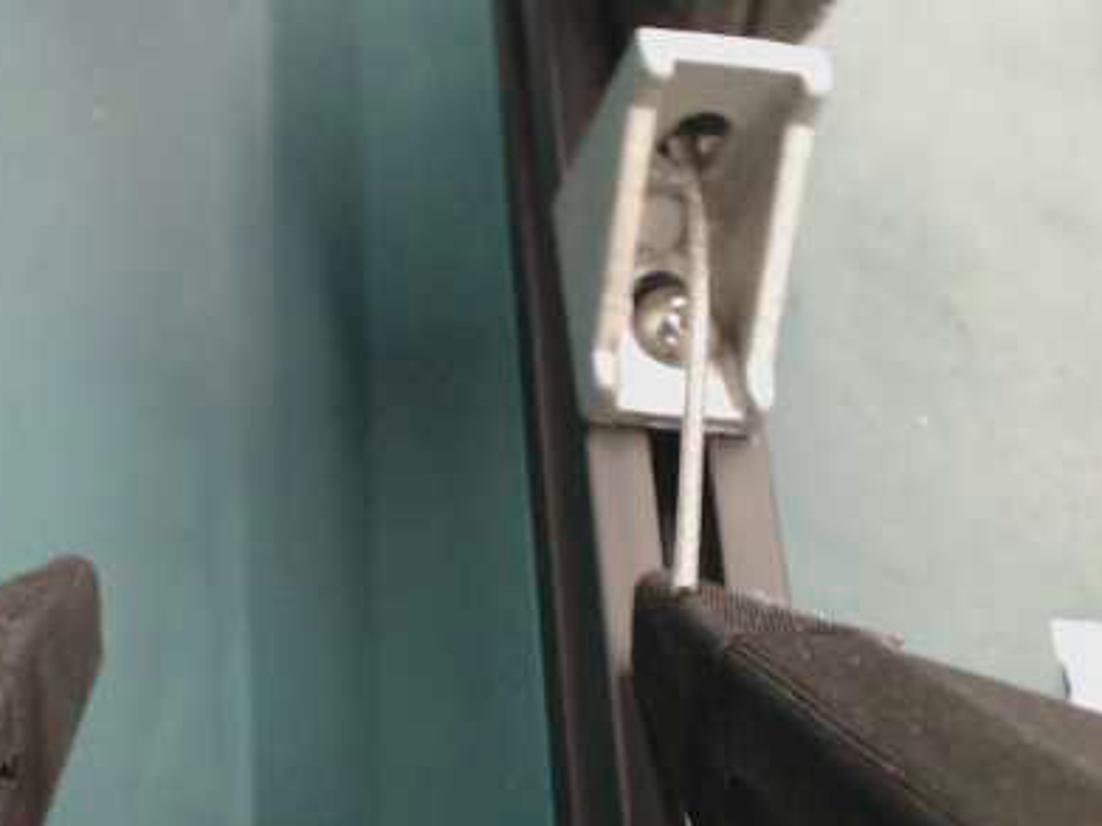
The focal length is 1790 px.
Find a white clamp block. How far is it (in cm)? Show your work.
Pixel: (618, 210)
Opposite edges: (557, 208), (790, 250)
Apparent size = sqrt((790 - 557)^2 + (250 - 208)^2) = 237 px
Actual size: about 2.5 cm
Distance from the camera = focal length * actual size / apparent size = 1790 * 2.5 / 237 = 18.9 cm
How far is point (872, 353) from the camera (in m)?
0.244
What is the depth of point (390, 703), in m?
0.201
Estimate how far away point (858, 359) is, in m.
0.243
